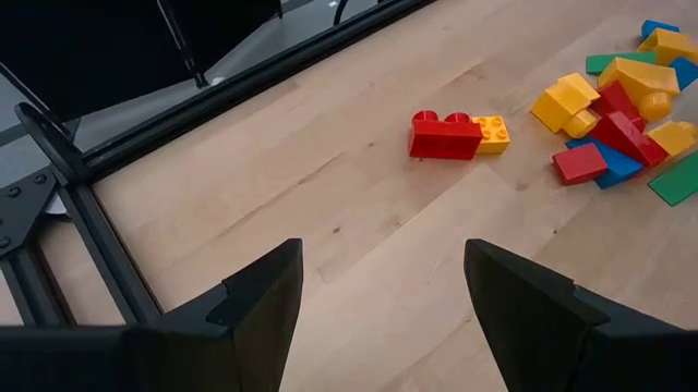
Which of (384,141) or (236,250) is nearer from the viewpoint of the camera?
(236,250)

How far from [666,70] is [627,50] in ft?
0.250

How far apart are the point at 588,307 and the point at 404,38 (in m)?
0.424

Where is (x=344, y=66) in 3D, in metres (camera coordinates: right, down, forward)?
(-0.009, -0.152, 0.403)

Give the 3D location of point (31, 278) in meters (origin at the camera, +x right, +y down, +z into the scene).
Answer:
(-0.251, 0.061, 0.274)

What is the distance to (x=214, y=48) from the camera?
1.457 m

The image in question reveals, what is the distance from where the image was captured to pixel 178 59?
134.6cm

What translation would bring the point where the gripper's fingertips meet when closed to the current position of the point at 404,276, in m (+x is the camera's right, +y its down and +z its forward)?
(0.034, 0.045, 0.187)

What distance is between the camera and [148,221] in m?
0.310

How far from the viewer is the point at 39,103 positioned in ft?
4.012

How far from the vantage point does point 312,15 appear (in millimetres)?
1721

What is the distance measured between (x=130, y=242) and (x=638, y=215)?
464mm

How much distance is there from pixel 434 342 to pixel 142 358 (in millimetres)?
269

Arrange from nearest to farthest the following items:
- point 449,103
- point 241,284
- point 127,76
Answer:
1. point 241,284
2. point 449,103
3. point 127,76

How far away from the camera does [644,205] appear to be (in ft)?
1.107

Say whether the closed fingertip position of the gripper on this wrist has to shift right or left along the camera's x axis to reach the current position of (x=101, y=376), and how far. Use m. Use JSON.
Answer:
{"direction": "left", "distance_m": 0.036}

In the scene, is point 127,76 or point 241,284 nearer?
point 241,284

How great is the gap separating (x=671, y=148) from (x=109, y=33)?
1.456 meters

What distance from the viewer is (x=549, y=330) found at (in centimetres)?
6.8

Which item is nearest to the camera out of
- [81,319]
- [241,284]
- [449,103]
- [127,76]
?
[241,284]

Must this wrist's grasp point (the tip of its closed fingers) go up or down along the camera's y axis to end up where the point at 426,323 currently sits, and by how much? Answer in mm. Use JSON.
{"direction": "down", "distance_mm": 79}

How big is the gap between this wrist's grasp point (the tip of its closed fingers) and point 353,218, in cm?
20.9

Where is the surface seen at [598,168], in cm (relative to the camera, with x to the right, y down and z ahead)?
(23.1, -3.0, 32.8)

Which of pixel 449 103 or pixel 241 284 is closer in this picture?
pixel 241 284

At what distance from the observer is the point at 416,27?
0.438 metres

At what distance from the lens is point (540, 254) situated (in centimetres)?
31.0

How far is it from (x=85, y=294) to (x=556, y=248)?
1.309ft
